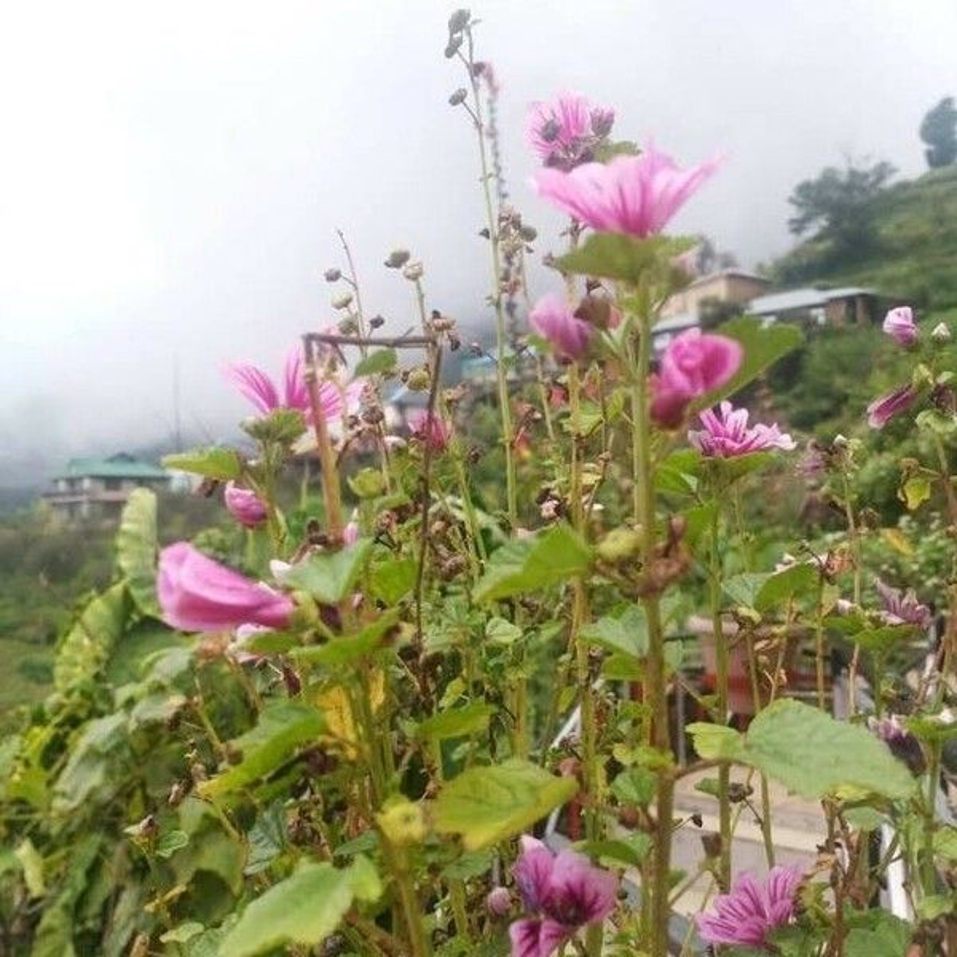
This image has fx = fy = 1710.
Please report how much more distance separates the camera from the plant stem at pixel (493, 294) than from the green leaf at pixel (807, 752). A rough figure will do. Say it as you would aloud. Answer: Five inches
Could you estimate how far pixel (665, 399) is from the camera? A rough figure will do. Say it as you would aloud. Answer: Twenty-seven inches
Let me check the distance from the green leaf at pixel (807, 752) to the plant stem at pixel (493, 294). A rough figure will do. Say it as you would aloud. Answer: Eleven inches
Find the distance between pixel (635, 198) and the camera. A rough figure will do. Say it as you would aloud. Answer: Twenty-seven inches
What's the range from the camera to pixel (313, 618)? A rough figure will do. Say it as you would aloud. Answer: Twenty-eight inches
